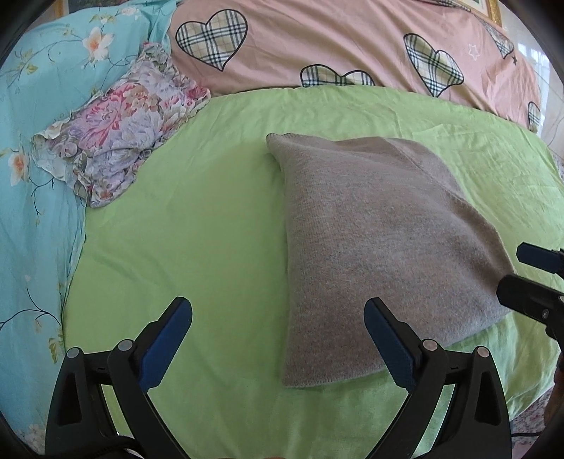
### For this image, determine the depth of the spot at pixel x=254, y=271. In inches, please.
8.2 inches.

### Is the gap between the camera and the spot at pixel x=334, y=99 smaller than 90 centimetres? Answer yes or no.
Yes.

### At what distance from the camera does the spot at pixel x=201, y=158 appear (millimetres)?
356 millimetres.

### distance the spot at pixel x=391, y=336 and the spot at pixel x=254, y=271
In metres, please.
0.149 metres.

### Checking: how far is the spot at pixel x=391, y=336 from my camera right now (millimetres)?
78 millimetres.

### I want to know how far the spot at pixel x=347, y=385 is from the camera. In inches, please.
5.2 inches.

